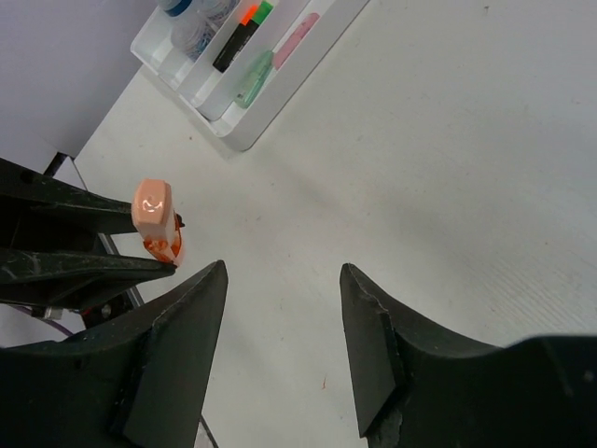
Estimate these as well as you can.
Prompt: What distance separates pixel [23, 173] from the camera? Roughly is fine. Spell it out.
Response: Nineteen centimetres

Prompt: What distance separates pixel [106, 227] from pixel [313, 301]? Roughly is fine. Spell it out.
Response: Twenty-two centimetres

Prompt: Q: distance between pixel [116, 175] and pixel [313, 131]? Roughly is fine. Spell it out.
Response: Thirty-eight centimetres

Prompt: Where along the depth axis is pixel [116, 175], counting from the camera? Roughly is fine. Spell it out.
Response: Sixty-three centimetres

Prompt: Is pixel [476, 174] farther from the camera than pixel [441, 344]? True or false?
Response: True

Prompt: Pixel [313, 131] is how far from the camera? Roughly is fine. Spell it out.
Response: Forty-four centimetres

